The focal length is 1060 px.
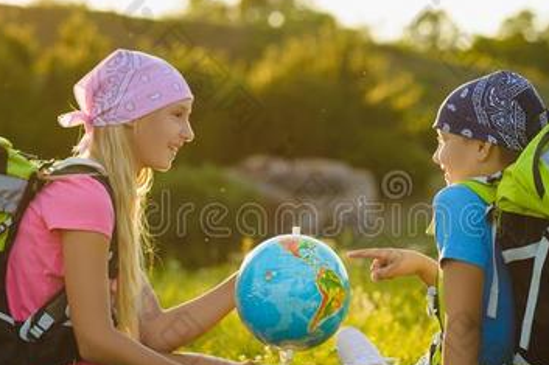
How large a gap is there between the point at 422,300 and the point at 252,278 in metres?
4.29

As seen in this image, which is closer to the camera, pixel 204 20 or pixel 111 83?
pixel 111 83

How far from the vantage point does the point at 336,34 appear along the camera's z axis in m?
23.7

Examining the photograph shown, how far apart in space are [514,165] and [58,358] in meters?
2.25

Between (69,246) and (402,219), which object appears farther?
(402,219)

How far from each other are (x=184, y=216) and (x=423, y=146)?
9164 mm

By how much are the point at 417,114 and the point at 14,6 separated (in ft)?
62.3

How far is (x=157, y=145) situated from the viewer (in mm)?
5220

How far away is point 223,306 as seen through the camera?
19.0 ft

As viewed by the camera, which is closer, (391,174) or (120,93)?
(120,93)

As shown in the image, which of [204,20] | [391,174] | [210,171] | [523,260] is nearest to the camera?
[523,260]

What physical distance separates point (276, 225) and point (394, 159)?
469 cm

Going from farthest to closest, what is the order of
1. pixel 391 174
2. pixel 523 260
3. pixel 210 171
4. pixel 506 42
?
pixel 506 42 > pixel 391 174 > pixel 210 171 > pixel 523 260

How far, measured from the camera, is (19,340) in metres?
4.88

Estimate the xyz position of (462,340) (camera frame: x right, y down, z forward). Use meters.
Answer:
(0.83, 0.70, 4.62)

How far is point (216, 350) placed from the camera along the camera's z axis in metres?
7.15

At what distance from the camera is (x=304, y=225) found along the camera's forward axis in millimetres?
16271

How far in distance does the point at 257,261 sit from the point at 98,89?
45.3 inches

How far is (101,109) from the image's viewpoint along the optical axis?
204 inches

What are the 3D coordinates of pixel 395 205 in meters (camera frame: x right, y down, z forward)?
(2.27, 0.44, 19.76)

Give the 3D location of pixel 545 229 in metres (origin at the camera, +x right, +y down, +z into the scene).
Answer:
(1.16, 0.20, 4.49)

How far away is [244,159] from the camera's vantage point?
19439 mm

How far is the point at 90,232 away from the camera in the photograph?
4745 mm
